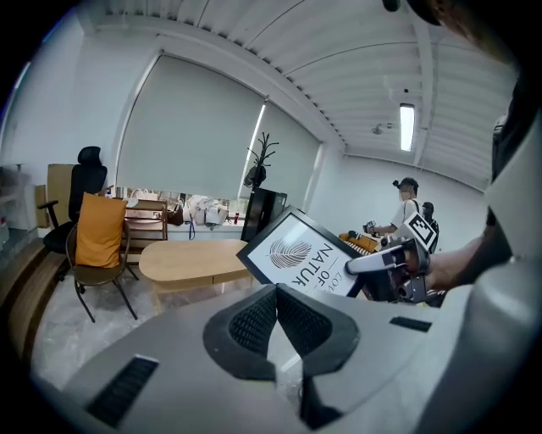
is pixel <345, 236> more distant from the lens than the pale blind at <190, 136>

Yes

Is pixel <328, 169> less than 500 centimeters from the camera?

Yes

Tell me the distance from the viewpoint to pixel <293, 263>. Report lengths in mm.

201 millimeters.

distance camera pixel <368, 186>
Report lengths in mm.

It's about 2836 millimeters away.

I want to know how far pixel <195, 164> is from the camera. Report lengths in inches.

I'd say 58.6 inches.

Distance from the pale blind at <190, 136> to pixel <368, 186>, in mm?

Roughly 3879 millimeters.

